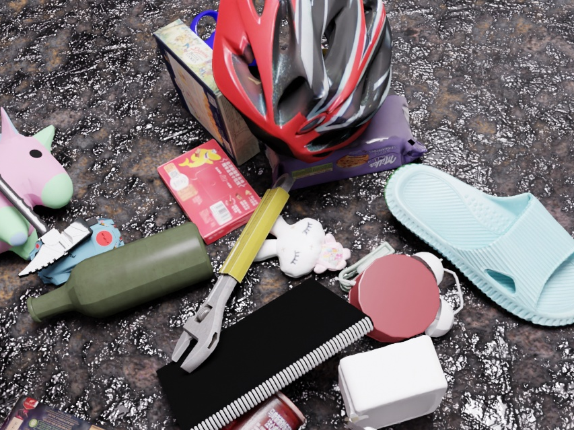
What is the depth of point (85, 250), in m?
0.735
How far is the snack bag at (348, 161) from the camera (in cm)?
81.1
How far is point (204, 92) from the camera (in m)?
0.786
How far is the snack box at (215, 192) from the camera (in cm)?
80.4
